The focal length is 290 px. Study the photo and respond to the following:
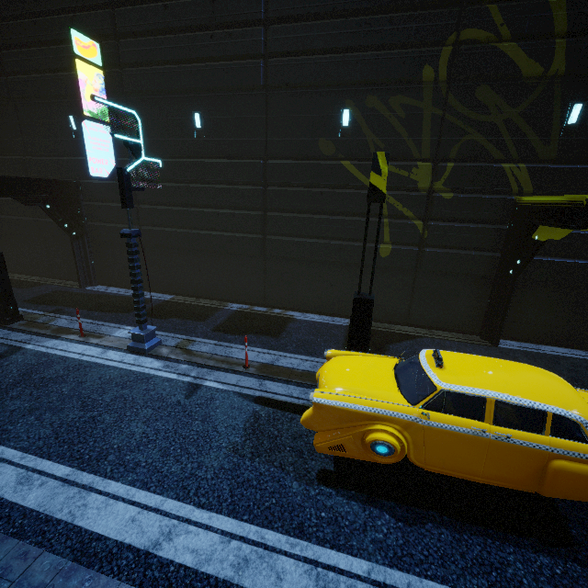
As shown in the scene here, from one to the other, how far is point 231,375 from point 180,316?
4.72 metres

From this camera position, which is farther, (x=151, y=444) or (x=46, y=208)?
(x=46, y=208)

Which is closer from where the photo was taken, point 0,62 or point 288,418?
point 288,418

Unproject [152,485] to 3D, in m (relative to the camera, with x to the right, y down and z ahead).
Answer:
(-2.36, 3.18, 4.88)

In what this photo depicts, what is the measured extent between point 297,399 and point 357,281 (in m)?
6.02

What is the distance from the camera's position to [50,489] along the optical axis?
187 inches

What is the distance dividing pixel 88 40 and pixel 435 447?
16134 millimetres

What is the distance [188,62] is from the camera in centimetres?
1078

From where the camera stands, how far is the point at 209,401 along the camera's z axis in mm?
6930

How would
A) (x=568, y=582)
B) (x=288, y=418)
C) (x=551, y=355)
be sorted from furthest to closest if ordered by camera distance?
(x=551, y=355) > (x=288, y=418) > (x=568, y=582)

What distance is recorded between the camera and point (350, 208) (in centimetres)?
1076

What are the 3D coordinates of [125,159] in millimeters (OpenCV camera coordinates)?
(-7163, -5719, 12492)

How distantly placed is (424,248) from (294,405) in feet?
24.1

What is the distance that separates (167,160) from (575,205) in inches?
518

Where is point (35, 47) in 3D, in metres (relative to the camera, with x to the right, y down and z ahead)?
(-10.77, -10.27, 12.24)

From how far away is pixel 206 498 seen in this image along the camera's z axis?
4.71m

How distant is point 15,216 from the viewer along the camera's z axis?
15.1 meters

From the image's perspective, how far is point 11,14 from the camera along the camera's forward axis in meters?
11.9

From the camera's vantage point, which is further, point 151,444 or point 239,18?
point 239,18

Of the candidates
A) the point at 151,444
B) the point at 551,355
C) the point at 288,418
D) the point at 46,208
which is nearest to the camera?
the point at 151,444

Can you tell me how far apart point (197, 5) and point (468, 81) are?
9333 mm

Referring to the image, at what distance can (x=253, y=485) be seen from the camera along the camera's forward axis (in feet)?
16.3

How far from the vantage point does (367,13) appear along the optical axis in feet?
29.9
